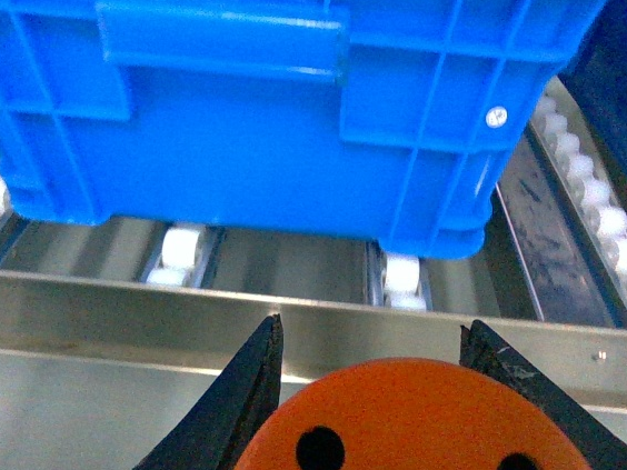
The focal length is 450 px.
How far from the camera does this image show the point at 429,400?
0.201ft

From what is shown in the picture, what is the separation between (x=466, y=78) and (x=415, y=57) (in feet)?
0.089

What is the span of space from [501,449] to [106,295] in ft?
0.737

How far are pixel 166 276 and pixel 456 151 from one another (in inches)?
7.37

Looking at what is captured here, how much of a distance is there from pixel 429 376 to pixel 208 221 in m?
0.232

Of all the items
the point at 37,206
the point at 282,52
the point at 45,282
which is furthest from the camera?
the point at 37,206

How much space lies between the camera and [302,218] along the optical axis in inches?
10.60

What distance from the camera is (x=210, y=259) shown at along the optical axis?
291mm

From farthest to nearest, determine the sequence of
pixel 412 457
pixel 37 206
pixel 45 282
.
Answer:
pixel 37 206
pixel 45 282
pixel 412 457

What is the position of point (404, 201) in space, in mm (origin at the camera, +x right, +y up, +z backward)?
(52, 19, -257)

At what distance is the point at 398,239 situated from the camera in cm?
27.9

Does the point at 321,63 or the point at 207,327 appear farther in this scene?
the point at 207,327

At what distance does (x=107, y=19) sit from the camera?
0.595 ft

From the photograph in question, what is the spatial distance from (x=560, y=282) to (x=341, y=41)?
0.679 ft

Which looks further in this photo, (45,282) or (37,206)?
(37,206)

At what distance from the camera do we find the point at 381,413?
0.197ft

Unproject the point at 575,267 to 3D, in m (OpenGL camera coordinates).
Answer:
(0.173, -0.022, -0.295)

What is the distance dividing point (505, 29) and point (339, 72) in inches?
2.84

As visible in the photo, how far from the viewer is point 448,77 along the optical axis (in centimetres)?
20.5

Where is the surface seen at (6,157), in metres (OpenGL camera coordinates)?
(-0.175, 0.044, -0.252)

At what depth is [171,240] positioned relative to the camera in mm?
284

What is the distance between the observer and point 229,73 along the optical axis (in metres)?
0.197
